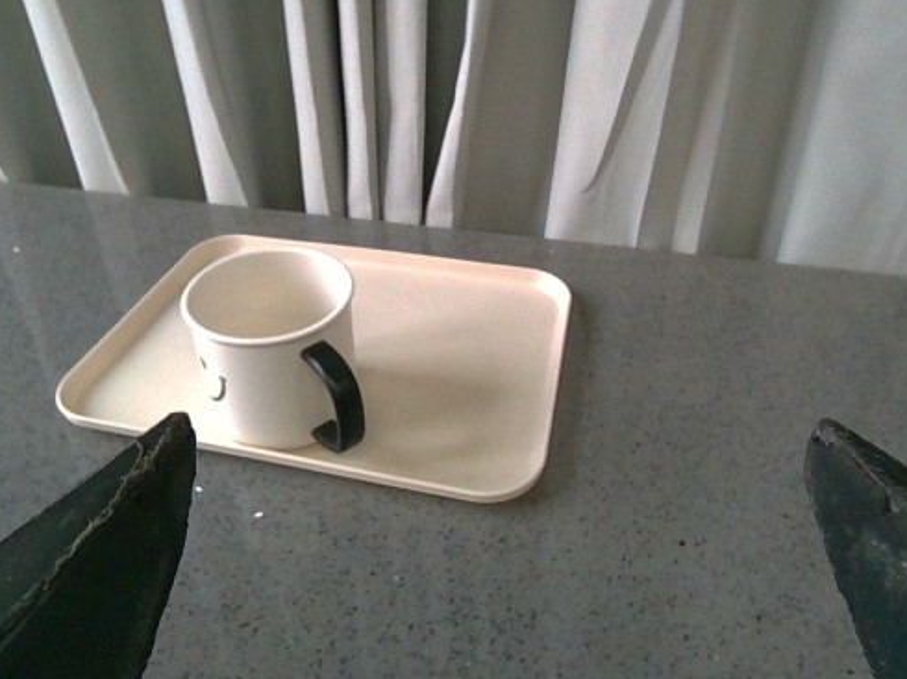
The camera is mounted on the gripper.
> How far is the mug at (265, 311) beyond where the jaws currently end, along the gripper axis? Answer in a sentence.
Ignoring sideways offset, the mug at (265, 311) is ahead of the fingertips along the gripper's axis by 31.6cm.
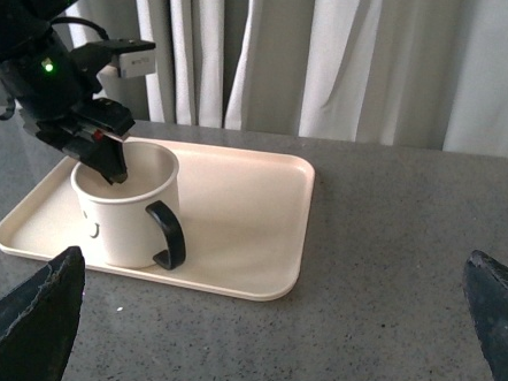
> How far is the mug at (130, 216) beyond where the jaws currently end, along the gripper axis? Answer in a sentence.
Ignoring sideways offset, the mug at (130, 216) is ahead of the fingertips along the gripper's axis by 23.8cm.
